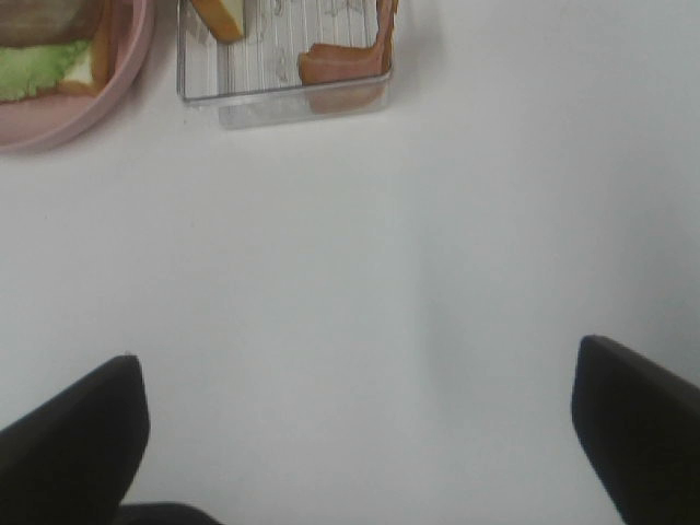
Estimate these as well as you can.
If you want to line up with the plate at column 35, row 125, is it a left or a right move? -> left
What's the vertical misalignment between the gripper heading and the plate, seen in the wrist cam? Roughly is fine. -> 1 cm up
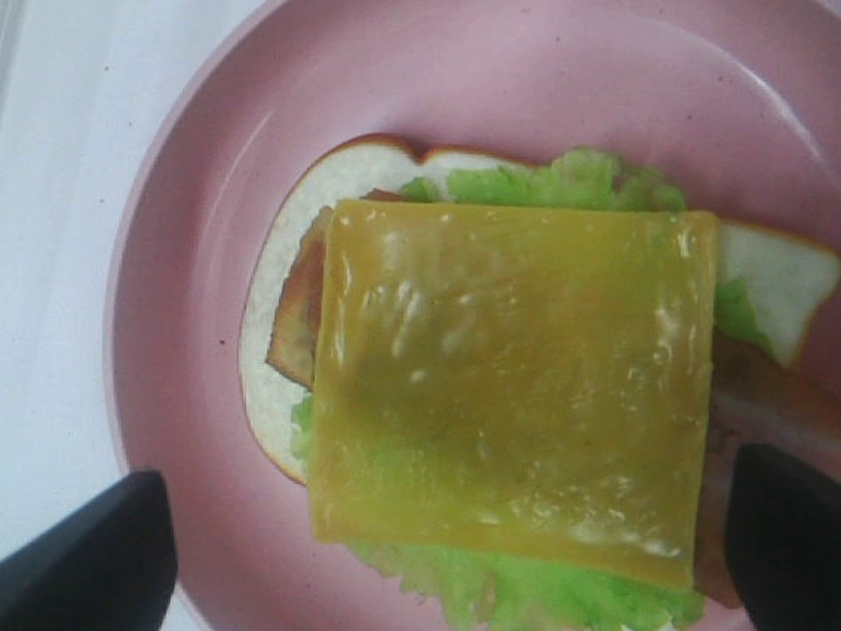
If you want to line up with the plate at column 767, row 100, is it a left or a right move? -> right
What's the vertical misalignment between the gripper heading and the plate, seen in the wrist cam? Roughly is fine. -> 6 cm up
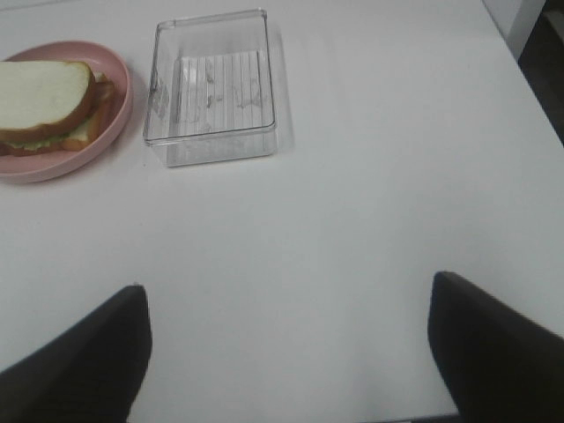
If you want to line up with the plate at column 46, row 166, is it a left or a right move? -> left
